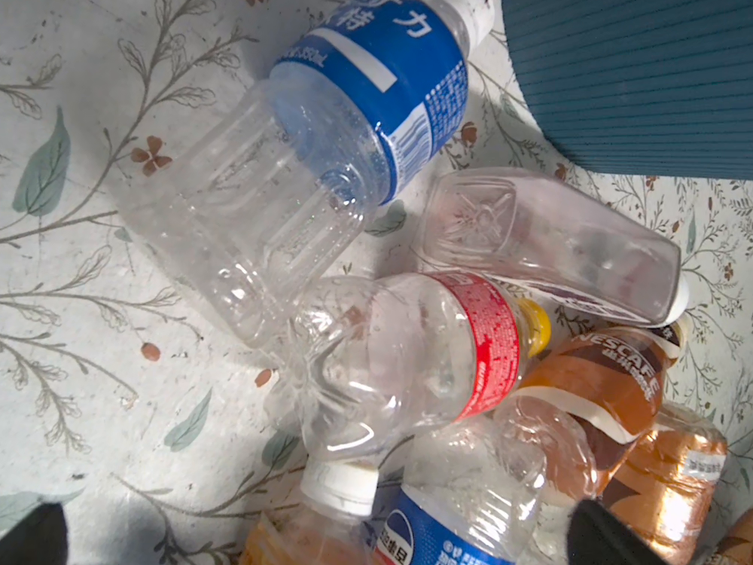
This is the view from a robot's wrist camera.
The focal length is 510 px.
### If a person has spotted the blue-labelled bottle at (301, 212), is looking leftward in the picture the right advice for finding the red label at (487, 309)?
no

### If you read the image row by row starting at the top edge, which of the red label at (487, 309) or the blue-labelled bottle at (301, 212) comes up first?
the blue-labelled bottle

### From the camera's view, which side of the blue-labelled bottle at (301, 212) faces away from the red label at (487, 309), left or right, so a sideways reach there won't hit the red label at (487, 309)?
left

